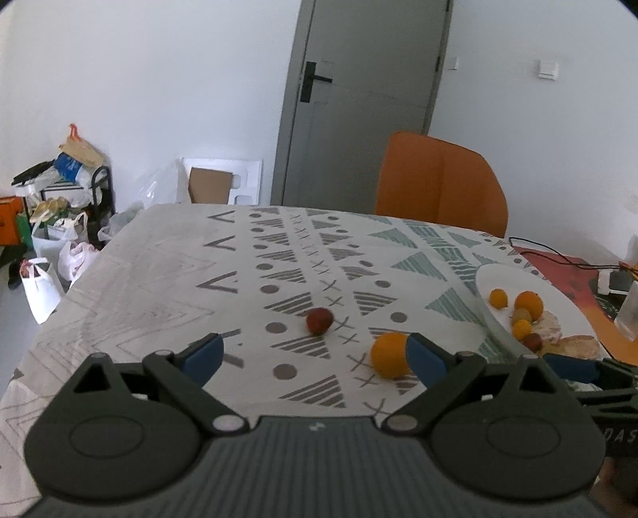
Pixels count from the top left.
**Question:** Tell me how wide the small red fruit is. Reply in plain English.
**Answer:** Best guess: 1.0 inches.

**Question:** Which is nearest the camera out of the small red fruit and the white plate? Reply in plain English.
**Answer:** It's the small red fruit.

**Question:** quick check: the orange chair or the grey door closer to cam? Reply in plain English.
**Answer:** Pretty sure it's the orange chair.

